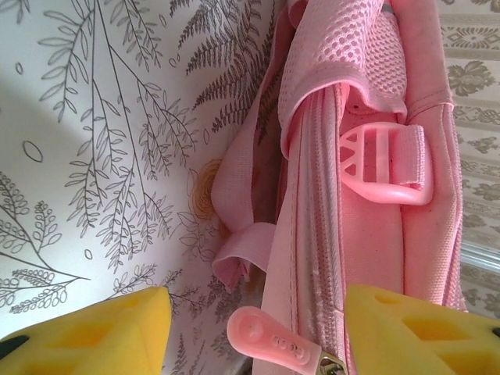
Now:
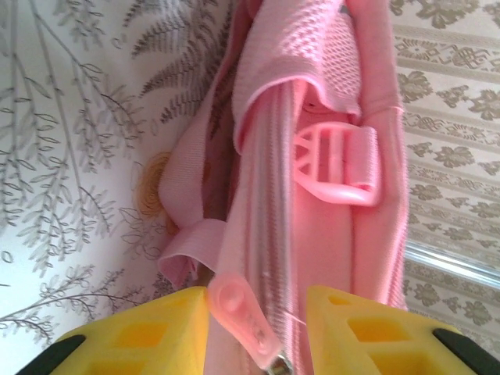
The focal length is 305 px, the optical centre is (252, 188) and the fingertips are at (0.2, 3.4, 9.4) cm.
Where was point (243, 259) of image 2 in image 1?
[292, 259]
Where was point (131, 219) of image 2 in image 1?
[188, 223]
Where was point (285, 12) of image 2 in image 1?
[326, 20]
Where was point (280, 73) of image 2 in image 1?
[322, 79]
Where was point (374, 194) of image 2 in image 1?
[424, 193]
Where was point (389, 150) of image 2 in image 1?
[439, 147]
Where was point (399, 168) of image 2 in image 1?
[451, 165]
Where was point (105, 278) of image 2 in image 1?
[166, 277]
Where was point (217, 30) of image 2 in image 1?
[261, 41]
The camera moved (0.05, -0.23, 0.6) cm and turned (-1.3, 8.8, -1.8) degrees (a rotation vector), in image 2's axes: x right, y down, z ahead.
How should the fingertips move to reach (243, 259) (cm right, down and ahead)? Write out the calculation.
Same point in image 1: (292, 259)
Lens distortion: small
Without the rotation = (292, 259) rotated by (1.3, -8.8, 1.8) degrees = (243, 252)
Shift in y = 252 - 259 = -7 px, too small to triangulate
Depth by eye ≈ 10.4 cm
Right of the camera = (x - centre x) * depth / focal length = (243 - 252) * 10.4 / 305 = -0.3 cm
Down from the camera = (y - centre y) * depth / focal length = (259 - 188) * 10.4 / 305 = 2.4 cm
Offset = (right, down, depth) - fingertips = (-0.3, 2.4, 10.4) - (0.2, 3.4, 9.4) = (-0.5, -1.0, 1.0) cm
Would closing now pinch that exact spot? maybe
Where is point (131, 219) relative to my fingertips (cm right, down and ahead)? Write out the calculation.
Same point in image 1: (188, 223)
Lens distortion: small
Without the rotation = (188, 223) rotated by (1.3, -8.8, 1.8) degrees = (136, 215)
Shift in x = 136 - 131 = 5 px, too small to triangulate
Depth by eye ≈ 16.4 cm
Right of the camera = (x - centre x) * depth / focal length = (131 - 252) * 16.4 / 305 = -6.5 cm
Down from the camera = (y - centre y) * depth / focal length = (219 - 188) * 16.4 / 305 = 1.7 cm
Offset = (right, down, depth) - fingertips = (-6.5, 1.7, 16.4) - (0.2, 3.4, 9.4) = (-6.7, -1.7, 7.0) cm
Would closing now pinch that exact spot? no
